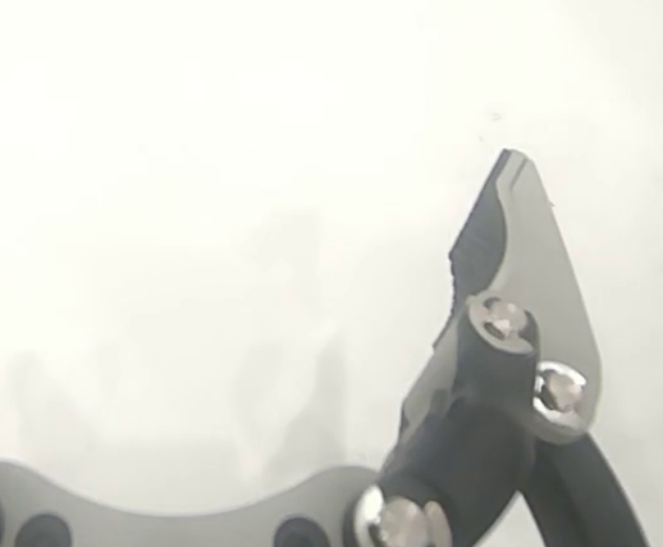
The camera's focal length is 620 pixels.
Query: between the spot at pixel <186, 390> and the spot at pixel <65, 63> which is further from camera
Result: spot at pixel <65, 63>
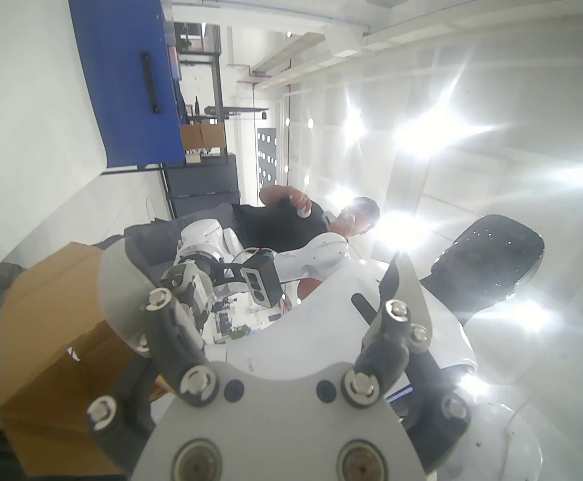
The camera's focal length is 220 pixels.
Query: between the spot at pixel <235, 412> and the spot at pixel <78, 198> which is further from camera
Result: spot at pixel <78, 198>
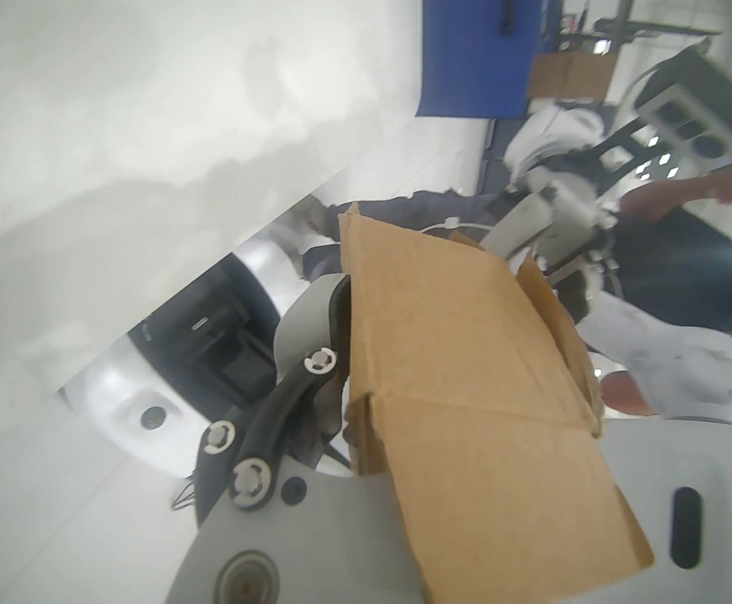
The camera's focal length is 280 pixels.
Query: between the spot at pixel <317, 554> and the spot at pixel <147, 531> which is further from camera
Result: spot at pixel <147, 531>
